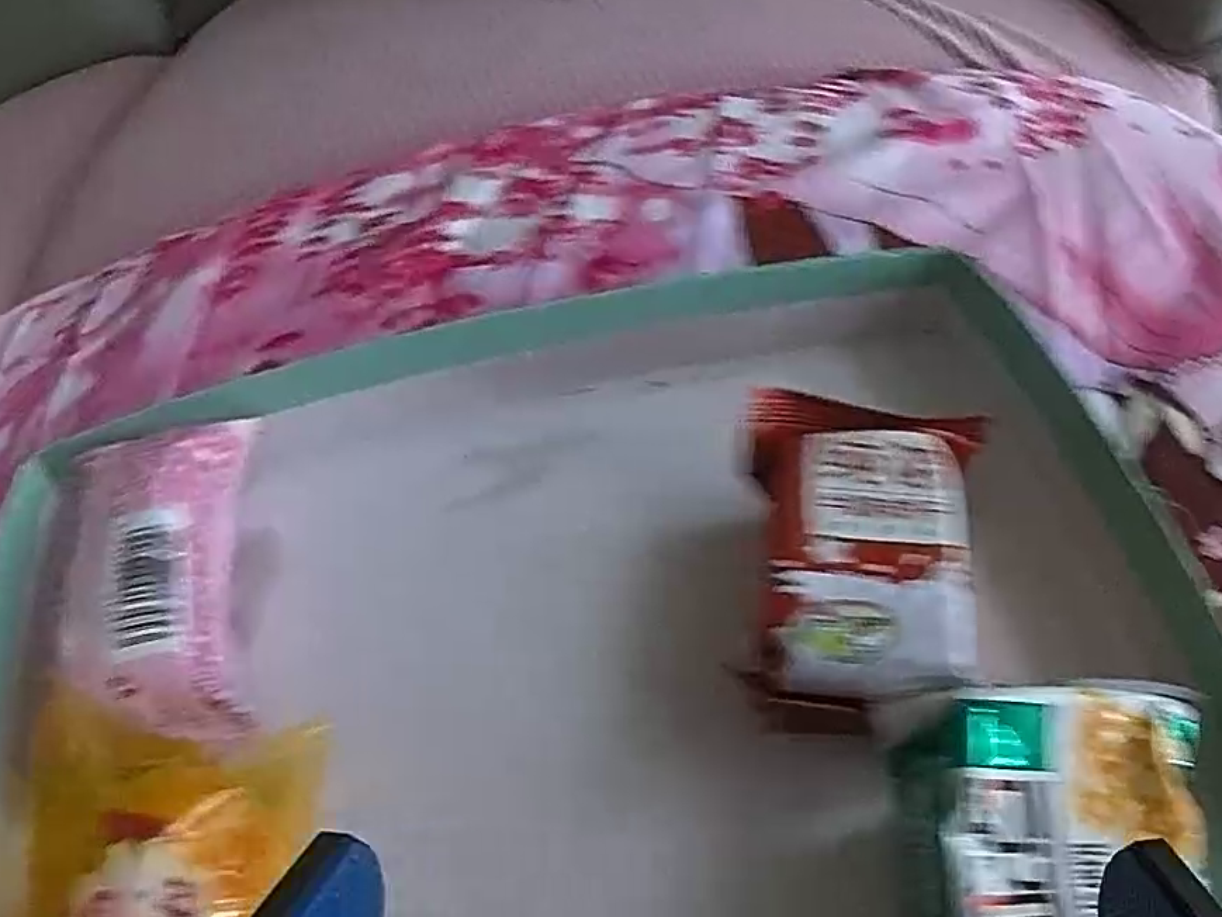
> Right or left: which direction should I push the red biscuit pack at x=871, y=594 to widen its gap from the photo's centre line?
right
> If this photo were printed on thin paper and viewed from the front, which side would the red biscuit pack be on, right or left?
right
